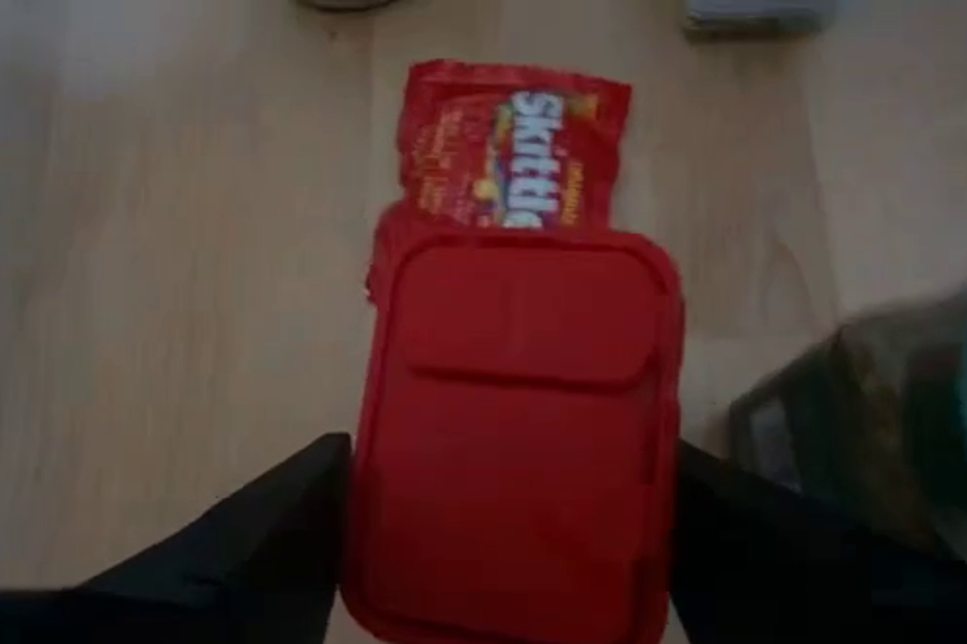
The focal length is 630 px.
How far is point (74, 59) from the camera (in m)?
0.25
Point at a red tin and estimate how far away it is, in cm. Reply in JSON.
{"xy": [516, 448], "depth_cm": 9.0}
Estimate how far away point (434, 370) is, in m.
0.10
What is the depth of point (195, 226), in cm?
21.4
